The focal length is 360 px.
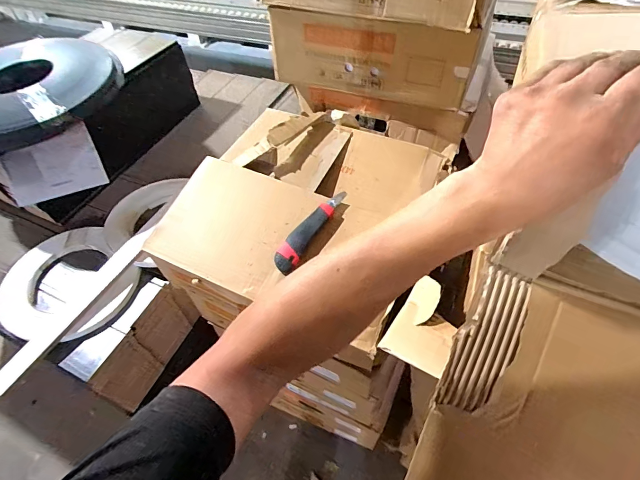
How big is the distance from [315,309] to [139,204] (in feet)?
3.005

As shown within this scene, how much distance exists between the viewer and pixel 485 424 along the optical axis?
0.383 metres

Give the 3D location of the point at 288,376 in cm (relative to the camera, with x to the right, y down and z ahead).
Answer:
(-2.7, 11.6, 31.1)

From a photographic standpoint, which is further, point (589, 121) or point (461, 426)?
point (461, 426)

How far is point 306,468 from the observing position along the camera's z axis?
1.437 m

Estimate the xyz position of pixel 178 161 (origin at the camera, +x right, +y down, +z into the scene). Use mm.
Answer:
(-508, -284, 1286)

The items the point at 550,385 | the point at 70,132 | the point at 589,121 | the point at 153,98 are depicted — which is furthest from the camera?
the point at 153,98

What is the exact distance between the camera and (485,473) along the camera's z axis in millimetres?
395

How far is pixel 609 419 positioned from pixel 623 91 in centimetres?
30.2

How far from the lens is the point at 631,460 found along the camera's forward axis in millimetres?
343

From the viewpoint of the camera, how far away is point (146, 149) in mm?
1152

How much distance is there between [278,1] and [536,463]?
86.8cm

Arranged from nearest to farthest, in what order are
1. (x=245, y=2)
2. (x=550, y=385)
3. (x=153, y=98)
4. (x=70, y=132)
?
(x=550, y=385) → (x=70, y=132) → (x=153, y=98) → (x=245, y=2)

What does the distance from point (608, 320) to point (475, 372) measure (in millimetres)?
135

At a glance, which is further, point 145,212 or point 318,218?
point 145,212

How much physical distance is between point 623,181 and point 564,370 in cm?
18.7

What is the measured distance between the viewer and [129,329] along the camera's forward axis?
0.845 meters

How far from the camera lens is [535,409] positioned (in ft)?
1.216

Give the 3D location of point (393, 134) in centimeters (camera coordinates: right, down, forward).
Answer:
(18.2, -26.3, 90.2)

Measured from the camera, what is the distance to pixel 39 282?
90.0cm

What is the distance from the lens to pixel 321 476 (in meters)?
1.430

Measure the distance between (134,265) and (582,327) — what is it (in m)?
0.880

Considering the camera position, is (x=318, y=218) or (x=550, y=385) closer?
(x=550, y=385)
